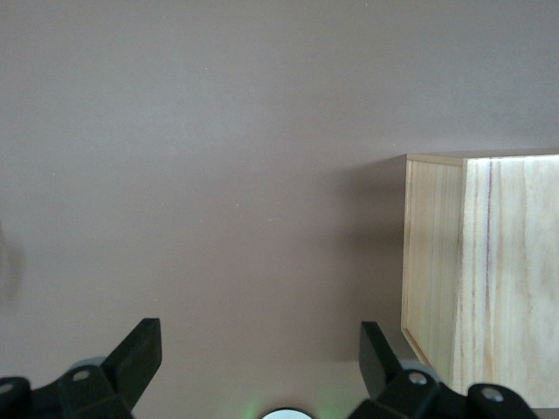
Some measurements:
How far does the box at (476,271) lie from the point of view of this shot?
16.6 inches or so.

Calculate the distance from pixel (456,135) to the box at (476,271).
About 11.1 inches.

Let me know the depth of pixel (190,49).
It's 22.6 inches away.

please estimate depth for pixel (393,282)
It's 25.7 inches away.

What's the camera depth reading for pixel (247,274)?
I'd estimate 25.7 inches.

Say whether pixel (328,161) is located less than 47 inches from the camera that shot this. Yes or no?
yes

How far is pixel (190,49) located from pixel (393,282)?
It's about 22.1 inches.

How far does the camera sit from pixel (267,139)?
Roughly 23.7 inches.

